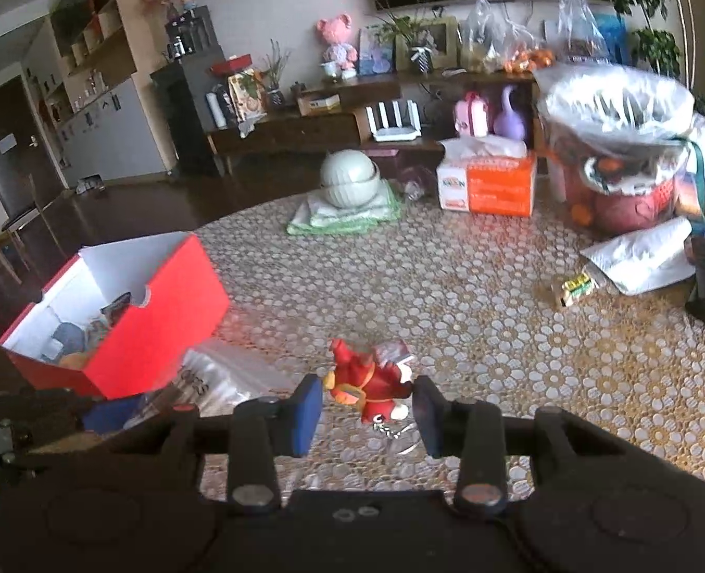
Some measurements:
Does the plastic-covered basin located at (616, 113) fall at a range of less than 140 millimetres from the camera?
No.
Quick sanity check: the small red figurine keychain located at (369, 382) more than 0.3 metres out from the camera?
No.
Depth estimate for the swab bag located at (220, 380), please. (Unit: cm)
20.0 centimetres.
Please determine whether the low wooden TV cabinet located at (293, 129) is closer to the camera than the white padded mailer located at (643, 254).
No.
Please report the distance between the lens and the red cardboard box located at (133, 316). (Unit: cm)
32.4 centimetres.
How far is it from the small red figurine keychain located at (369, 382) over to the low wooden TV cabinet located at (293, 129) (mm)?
2083 millimetres.
